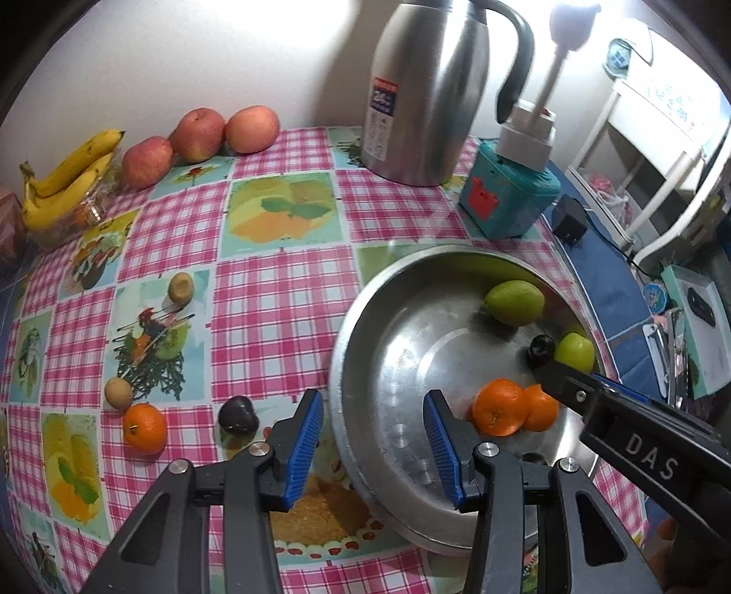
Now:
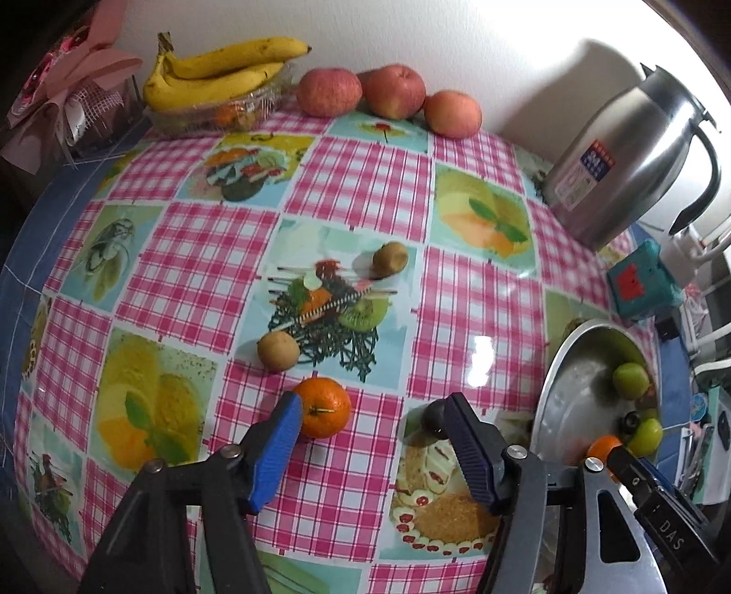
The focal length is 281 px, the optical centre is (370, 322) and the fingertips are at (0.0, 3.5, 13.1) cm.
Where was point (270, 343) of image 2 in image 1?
[106, 389]
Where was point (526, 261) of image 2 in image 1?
[328, 231]
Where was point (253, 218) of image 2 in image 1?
[101, 297]
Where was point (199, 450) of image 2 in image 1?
[101, 486]
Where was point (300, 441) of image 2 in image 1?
[149, 462]
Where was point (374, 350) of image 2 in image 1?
[182, 371]
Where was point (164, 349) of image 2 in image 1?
[68, 417]
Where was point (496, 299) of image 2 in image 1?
[291, 281]
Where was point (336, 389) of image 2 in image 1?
[151, 411]
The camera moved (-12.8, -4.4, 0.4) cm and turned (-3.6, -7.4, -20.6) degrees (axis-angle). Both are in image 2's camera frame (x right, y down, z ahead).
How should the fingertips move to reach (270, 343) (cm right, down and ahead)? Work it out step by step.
In image 1: (106, 389)
Lens distortion: too large to triangulate
Depth by eye: about 16.6 cm
Right of the camera: about -6.2 cm
Down from the camera: about 1.3 cm
Offset = (right, down, depth) - fingertips = (-6.2, 1.3, 16.6) - (0.0, 3.5, 13.1) = (-6.2, -2.2, 3.5) cm
Between the fingers? no
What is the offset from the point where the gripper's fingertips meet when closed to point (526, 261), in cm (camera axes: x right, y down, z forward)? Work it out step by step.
In image 1: (328, 231)
Lens distortion: too large to triangulate
Depth by eye: about 24.7 cm
Right of the camera: about 15.7 cm
Down from the camera: about -6.1 cm
Offset = (right, down, depth) - fingertips = (15.7, -6.1, 24.7) - (0.0, 3.5, 13.1) = (15.7, -9.6, 11.6) cm
Between the fingers? no
